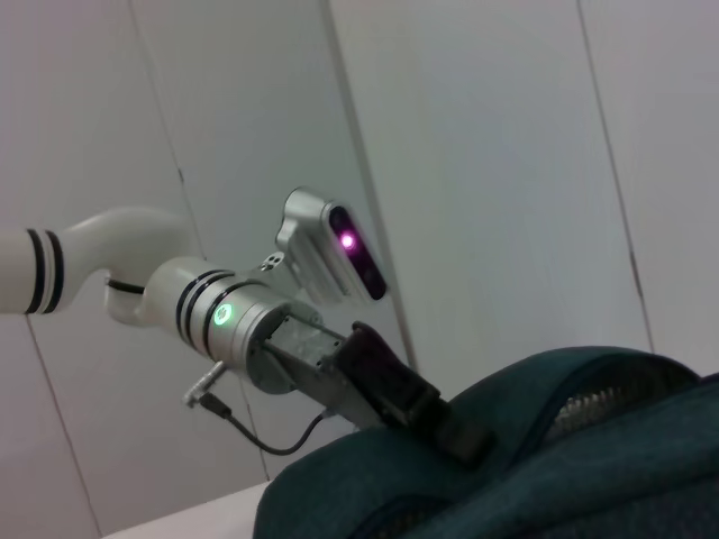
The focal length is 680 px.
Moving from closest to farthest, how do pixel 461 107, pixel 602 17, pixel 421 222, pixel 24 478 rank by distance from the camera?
pixel 602 17, pixel 461 107, pixel 421 222, pixel 24 478

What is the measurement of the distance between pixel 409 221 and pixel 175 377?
60.1 centimetres

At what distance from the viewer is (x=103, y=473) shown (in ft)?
4.644

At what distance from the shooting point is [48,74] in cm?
125.3

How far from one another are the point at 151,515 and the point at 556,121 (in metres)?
1.179

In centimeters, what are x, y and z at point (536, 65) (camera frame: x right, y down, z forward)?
(17.9, -21.8, 72.4)

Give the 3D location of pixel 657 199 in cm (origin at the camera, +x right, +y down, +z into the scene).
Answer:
(26.3, -6.6, 61.9)

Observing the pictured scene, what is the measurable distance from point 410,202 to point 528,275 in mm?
356

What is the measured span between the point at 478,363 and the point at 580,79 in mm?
549

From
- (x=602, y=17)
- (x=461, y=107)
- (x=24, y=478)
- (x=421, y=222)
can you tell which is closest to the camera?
(x=602, y=17)

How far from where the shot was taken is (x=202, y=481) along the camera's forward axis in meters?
1.445

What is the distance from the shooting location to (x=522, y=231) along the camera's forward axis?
842 millimetres

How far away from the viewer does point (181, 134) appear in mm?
1307

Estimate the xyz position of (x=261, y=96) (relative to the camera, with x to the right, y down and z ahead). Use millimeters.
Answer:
(-204, -340, 1316)

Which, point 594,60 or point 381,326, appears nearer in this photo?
point 594,60

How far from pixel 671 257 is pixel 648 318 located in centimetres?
8.1

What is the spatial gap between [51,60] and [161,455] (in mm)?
802

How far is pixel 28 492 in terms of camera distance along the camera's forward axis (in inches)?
54.81

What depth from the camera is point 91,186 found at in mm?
1304

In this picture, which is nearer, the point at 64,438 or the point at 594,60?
the point at 594,60

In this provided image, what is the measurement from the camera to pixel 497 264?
3.049 feet

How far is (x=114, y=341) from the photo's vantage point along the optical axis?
4.547ft

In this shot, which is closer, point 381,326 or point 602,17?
point 602,17
